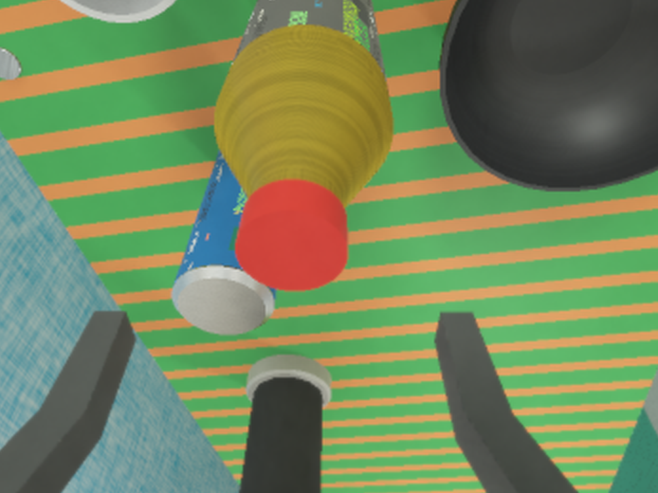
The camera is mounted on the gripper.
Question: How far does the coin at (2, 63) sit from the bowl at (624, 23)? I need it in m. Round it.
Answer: 0.38

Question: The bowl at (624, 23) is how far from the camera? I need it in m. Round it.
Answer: 0.28

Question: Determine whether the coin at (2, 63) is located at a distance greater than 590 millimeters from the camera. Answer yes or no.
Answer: no

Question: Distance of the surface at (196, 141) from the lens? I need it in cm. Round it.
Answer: 34

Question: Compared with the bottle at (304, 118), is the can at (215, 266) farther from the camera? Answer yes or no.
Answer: yes

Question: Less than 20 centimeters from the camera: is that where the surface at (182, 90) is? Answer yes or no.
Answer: no

